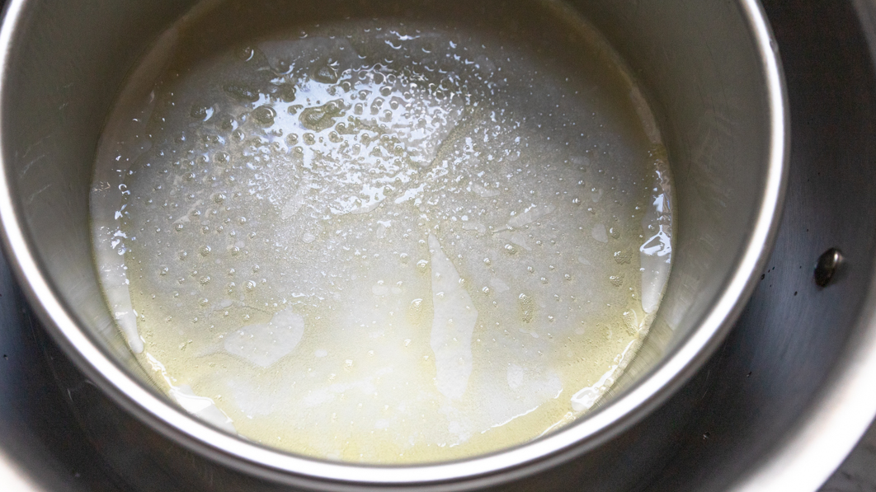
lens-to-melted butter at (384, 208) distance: 35.7 cm
